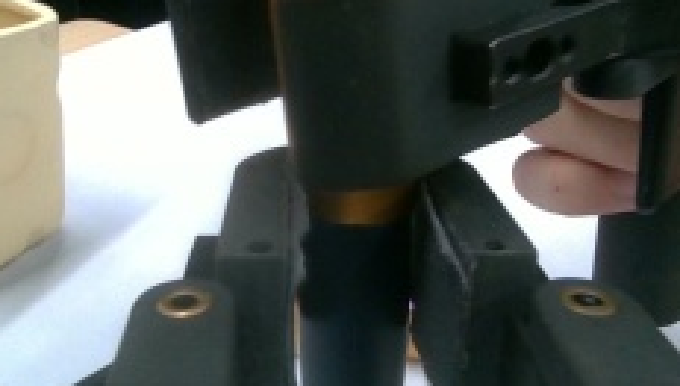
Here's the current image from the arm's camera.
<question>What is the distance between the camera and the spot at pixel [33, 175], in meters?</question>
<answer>0.264 meters.</answer>
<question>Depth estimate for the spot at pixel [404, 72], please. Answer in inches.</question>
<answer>2.4 inches.</answer>
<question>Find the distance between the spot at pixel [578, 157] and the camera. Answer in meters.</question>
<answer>0.166 meters.</answer>
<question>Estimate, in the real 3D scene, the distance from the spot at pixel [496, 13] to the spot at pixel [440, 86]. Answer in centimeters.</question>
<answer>1.6 centimeters.</answer>
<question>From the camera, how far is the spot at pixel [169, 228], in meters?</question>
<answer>0.323 meters.</answer>
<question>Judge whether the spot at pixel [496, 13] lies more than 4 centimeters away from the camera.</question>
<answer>Yep.</answer>
